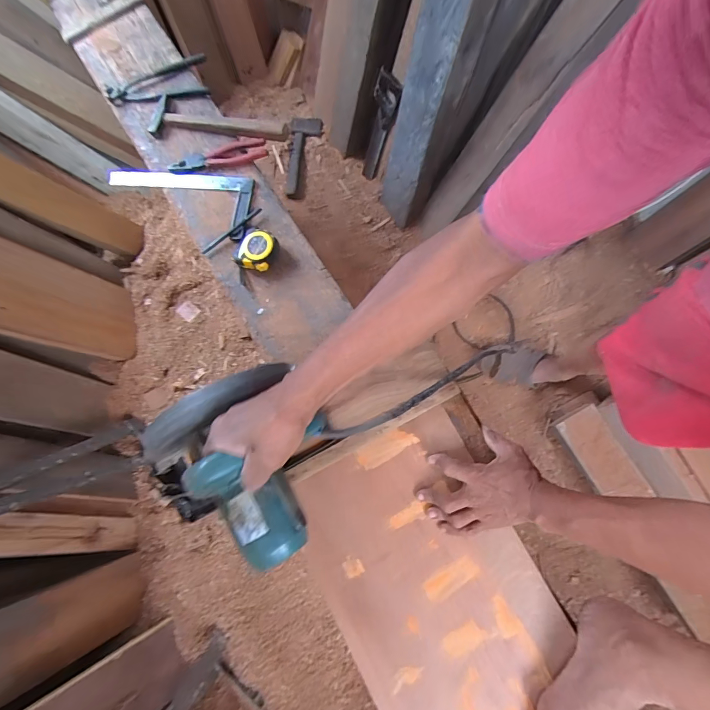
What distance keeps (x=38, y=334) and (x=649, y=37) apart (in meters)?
0.991

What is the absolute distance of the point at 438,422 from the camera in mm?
566

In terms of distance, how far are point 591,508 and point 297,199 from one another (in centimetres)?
128.9

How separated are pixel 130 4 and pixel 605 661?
4.447ft

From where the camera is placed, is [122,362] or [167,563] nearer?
[167,563]

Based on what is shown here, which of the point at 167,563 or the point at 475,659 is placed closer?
the point at 475,659

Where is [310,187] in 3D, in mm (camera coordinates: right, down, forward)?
(-162, -615, 1391)

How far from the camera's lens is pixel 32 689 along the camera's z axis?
56.4 centimetres

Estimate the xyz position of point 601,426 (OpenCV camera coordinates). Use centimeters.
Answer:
(68.7, 19.9, 105.8)

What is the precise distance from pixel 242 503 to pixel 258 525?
0.104 feet

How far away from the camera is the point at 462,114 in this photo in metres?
1.027

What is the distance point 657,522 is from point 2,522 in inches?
36.12

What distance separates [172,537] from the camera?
84.0 cm

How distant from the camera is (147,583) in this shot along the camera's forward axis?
78.8 cm

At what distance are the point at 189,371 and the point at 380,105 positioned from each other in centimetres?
97.6

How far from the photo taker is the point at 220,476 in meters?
0.376

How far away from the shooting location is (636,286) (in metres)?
1.249

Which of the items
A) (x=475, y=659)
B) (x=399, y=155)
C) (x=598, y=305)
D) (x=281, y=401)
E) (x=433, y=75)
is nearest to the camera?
(x=281, y=401)

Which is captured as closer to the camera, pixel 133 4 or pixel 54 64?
pixel 133 4

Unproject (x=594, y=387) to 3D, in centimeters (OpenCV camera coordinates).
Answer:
(72.0, 9.7, 114.4)

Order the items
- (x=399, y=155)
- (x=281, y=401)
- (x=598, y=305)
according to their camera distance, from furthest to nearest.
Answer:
(x=598, y=305), (x=399, y=155), (x=281, y=401)

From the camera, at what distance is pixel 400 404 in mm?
565

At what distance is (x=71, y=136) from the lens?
3.432 feet
